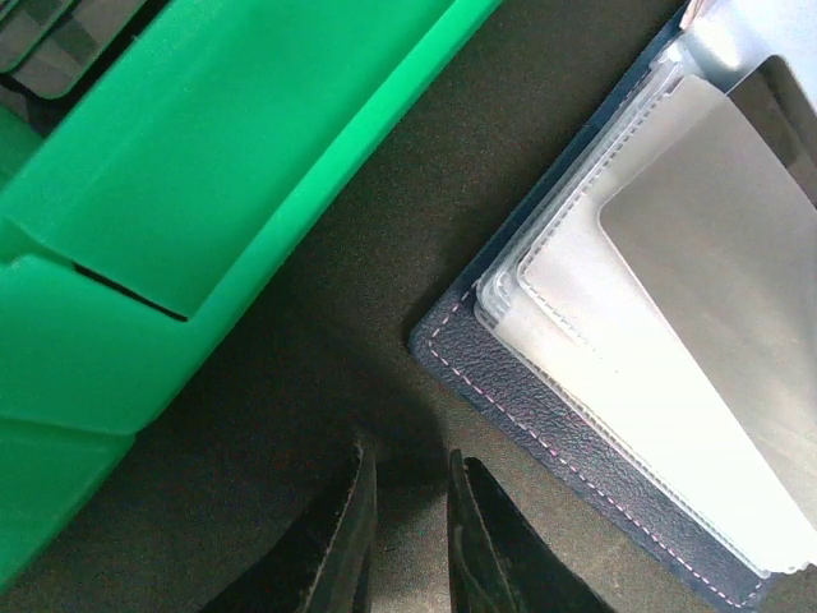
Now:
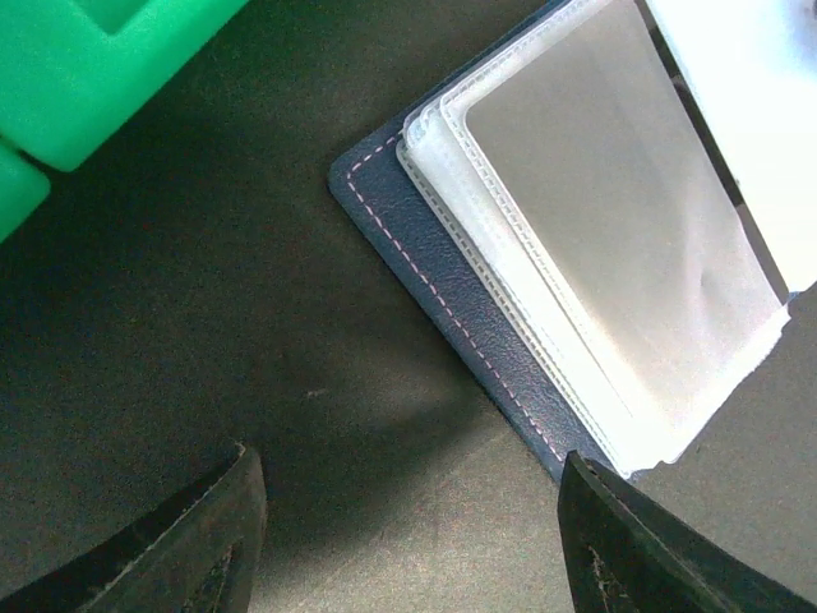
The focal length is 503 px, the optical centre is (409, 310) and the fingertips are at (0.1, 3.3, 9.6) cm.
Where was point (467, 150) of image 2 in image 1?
[545, 306]
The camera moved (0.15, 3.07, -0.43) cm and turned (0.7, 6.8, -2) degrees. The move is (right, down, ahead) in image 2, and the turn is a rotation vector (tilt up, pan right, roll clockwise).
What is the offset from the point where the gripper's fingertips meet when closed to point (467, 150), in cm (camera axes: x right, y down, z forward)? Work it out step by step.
In image 1: (545, 306)
Lens distortion: small
Corrected for the turn = (545, 306) rotated by (-0.7, -6.8, 2) degrees = (483, 316)
Parallax in y = 316 - 150 = 166 px
Pixels from centre = 316 - 310 = 6 px
Depth = (focal length · move down - pixels from centre · move ahead) / parallax = (503 · 3.07 - 6 · (-0.43)) / 166 = (1544.21 - (-2.58)) / 166 = 1546.79 / 166 = 9.3 cm
Right of the camera = (x - centre x) · depth / focal length = (467 - 409) · 9.3 / 503 = 1.1 cm
Down from the camera = (y - centre y) · depth / focal length = (150 - 310) · 9.3 / 503 = -3.0 cm
Offset = (right, down, depth) - fingertips = (1.1, -3.0, 9.3) - (0.1, 3.3, 9.6) = (1.0, -6.3, -0.3) cm
Between the fingers? no
